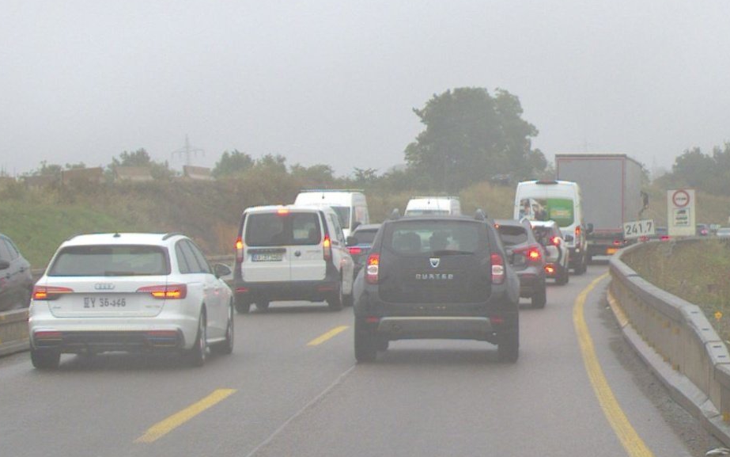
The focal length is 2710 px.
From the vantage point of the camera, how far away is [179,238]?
90.7ft

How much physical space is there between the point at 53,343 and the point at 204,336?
1.51 meters

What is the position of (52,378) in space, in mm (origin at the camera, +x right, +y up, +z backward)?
(-3118, -1488, -27192)

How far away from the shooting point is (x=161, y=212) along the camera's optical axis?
2732 centimetres

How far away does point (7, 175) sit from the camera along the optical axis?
27.3 metres

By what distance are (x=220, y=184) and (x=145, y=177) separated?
764mm

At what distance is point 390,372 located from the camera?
28.4 meters

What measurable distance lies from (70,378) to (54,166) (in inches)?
83.3

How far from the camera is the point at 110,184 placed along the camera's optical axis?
27.3 metres

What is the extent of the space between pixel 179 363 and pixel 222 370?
647 mm

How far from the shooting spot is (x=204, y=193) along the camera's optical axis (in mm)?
27388

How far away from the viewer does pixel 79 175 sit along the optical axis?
27.3 meters

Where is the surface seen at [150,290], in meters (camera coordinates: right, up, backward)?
(-2.15, -0.62, -27.26)

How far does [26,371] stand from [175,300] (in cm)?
165

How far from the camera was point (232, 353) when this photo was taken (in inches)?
1077

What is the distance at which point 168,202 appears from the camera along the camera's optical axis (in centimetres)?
2736

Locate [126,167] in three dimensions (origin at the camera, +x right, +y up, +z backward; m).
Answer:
(-2.40, 0.61, -27.31)

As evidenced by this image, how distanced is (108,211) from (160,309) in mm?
1097
